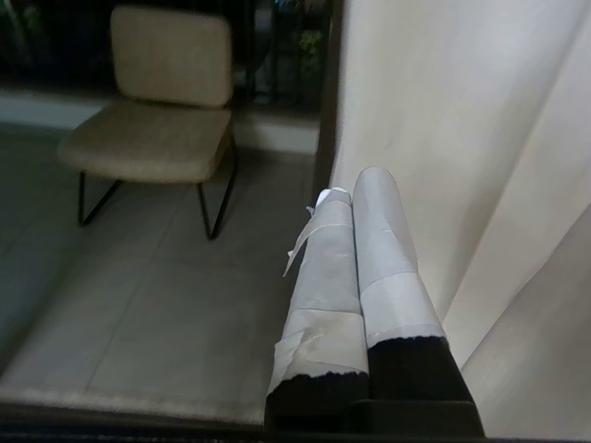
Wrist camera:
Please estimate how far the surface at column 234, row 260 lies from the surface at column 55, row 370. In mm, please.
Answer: 756 mm
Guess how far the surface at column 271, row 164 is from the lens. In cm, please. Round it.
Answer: 232 cm
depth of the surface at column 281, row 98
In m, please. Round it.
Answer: 2.28 m
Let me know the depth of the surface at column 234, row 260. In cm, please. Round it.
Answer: 179 cm
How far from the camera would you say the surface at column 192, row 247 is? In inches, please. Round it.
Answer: 72 in
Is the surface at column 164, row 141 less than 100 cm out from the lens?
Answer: No
